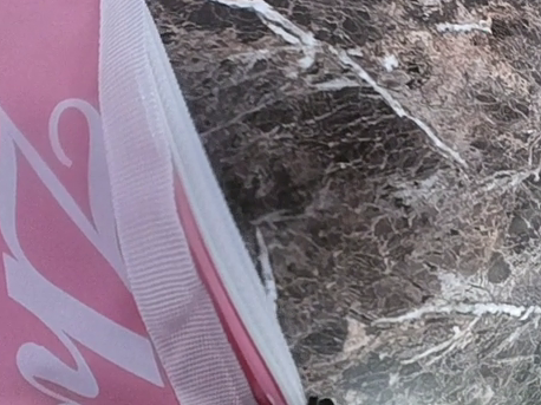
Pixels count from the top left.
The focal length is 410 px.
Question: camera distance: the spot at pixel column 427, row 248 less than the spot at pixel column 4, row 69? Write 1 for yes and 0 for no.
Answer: 0

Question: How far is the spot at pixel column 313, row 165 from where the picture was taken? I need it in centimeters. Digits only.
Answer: 16.5

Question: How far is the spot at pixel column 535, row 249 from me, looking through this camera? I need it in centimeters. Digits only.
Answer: 19.0

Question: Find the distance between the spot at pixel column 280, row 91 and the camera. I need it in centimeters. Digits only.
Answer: 16.5

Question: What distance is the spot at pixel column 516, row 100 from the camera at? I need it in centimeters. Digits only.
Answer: 19.5

